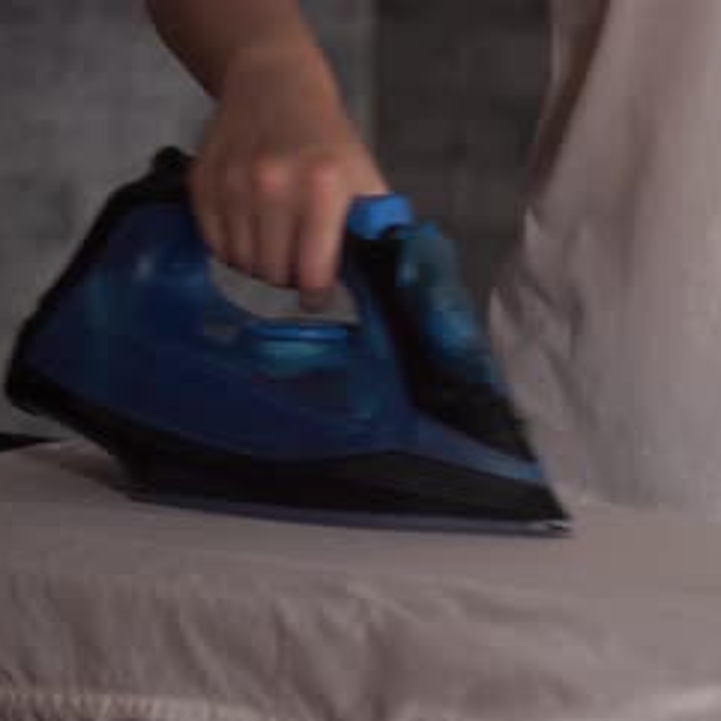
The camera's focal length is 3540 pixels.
[request] How far does the camera sit from the blue steam iron located at <282, 378>? I need it in m.
[reply] 1.66 m
[request] I'd like to know the distance between the blue steam iron located at <282, 378> and point <240, 396>. I need it in m.
[reply] 0.03 m
[request] Of the two, point <94, 315> and point <507, 641>, which one is farther back?
[reply] point <94, 315>
